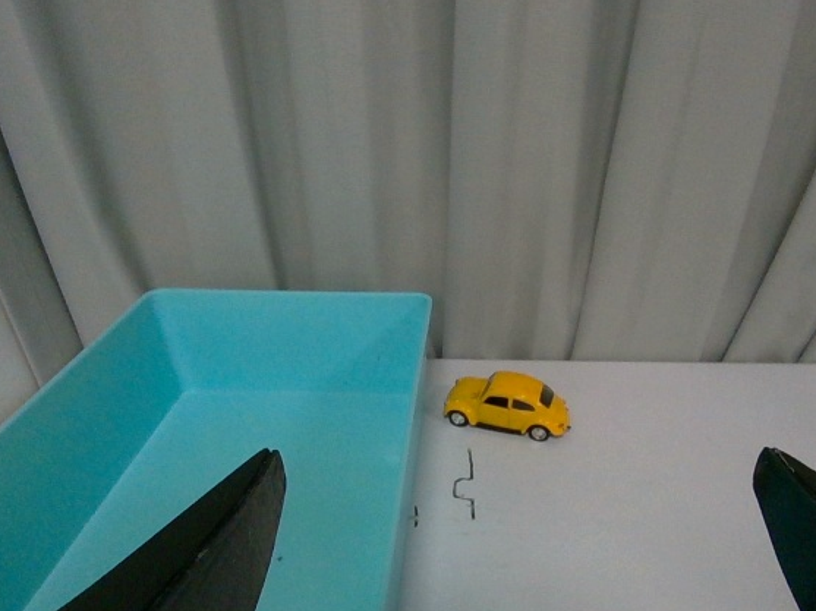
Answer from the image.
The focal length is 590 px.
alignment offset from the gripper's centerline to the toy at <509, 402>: 1.3 in to the right, 8.5 in down
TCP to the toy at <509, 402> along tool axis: 11.9 in
